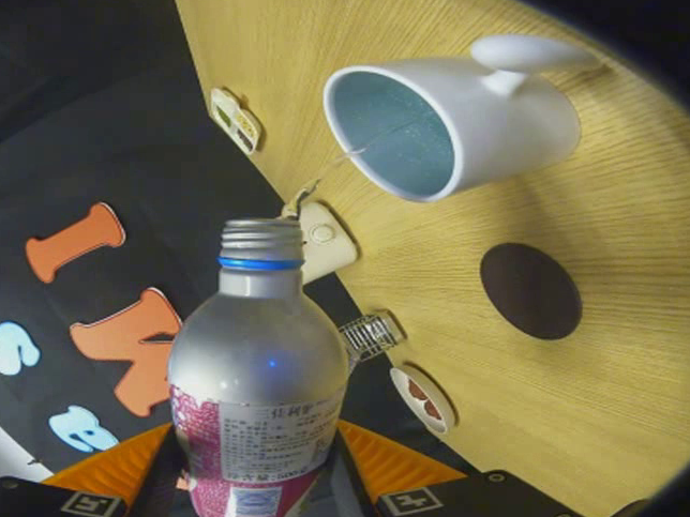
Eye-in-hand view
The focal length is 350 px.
In this image, the depth of the point at [330, 182] is roughly 473 mm.
The point at [186, 78] is farther from the camera than the point at [220, 474] by 581 mm.
Between the point at [528, 221] and the point at [65, 243], the greater distance from the camera belongs to the point at [65, 243].
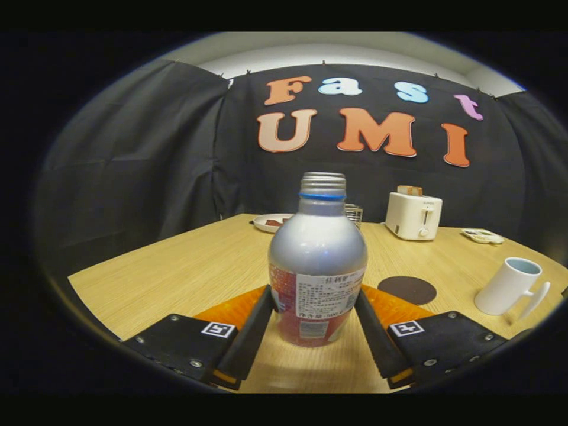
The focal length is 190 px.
In this image, the depth of the point at [374, 193] is roughly 784 mm.
Between the point at [420, 262] and the point at [404, 327], the greater distance from the camera belongs to the point at [420, 262].
